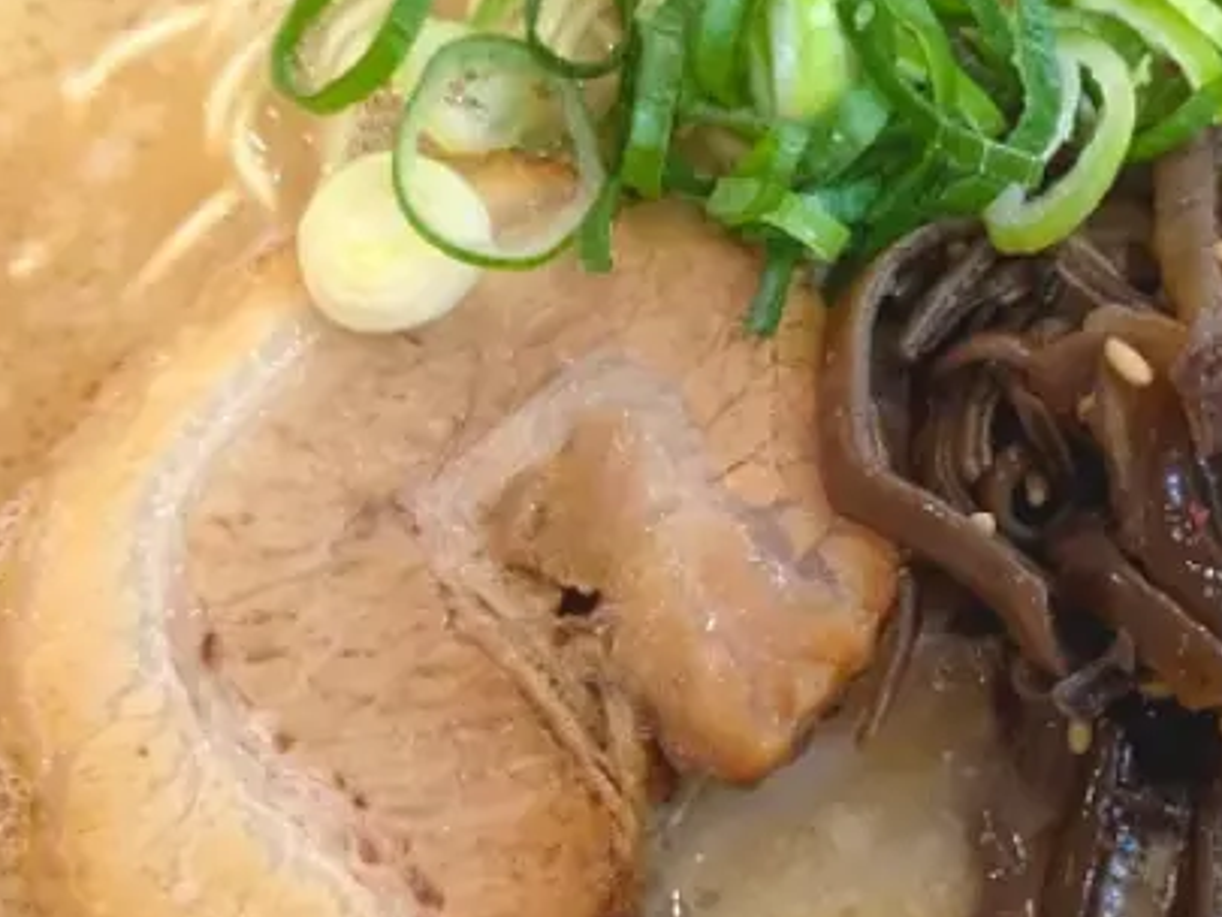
* **the shredded black fungus distance from viewpoint:** 22.7 centimeters
* **the sliced scallion ring near column 559, row 146 distance to camera:** 25.2 centimeters
* **the sliced chashu pork depth:** 23.6 centimeters
* **camera depth of the point at column 801, row 435:** 23.8 centimeters
* **d(the sliced scallion ring near column 559, row 146, the sliced chashu pork near column 411, row 677):** 4.3 centimeters
* **the point at column 568, row 354 z-depth:** 24.4 centimeters
* **distance camera to the point at column 740, row 7:** 24.3 centimeters
* **the point at column 900, row 43 distance from viewpoint:** 24.2 centimeters
